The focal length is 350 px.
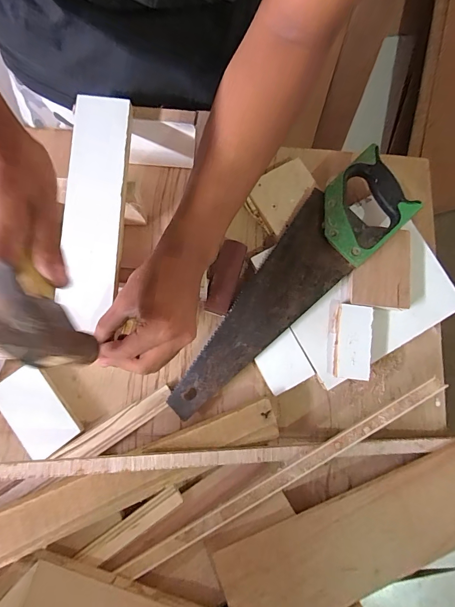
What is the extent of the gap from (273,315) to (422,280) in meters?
0.222

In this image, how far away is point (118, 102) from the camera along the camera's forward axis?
0.402m

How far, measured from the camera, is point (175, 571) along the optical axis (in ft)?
1.419

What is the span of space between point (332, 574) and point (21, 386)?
450 millimetres

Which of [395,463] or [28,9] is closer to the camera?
[28,9]

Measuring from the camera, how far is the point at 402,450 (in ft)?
1.504

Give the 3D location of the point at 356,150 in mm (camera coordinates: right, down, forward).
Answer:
(455, -538, 1201)

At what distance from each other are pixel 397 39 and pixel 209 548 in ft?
4.605

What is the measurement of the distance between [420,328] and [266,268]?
0.227 metres

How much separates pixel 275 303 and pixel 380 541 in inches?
12.79

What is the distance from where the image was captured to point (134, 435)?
0.465m

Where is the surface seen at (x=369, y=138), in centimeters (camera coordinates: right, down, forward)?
(49.1, -56.7, 117.5)

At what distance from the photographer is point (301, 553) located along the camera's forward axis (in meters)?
0.424

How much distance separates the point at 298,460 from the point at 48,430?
0.315 m

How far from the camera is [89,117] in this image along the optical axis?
395 mm

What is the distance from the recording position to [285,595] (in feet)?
1.351

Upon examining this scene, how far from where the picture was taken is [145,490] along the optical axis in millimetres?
411

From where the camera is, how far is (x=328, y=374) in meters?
0.459

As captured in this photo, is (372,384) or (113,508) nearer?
(113,508)

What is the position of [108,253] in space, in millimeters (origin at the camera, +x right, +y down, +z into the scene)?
(-129, -54, 382)

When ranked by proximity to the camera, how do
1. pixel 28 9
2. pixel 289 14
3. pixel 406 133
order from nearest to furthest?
pixel 289 14, pixel 28 9, pixel 406 133

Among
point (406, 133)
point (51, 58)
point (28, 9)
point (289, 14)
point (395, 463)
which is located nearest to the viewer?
point (289, 14)

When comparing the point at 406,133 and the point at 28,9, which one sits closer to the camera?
the point at 28,9
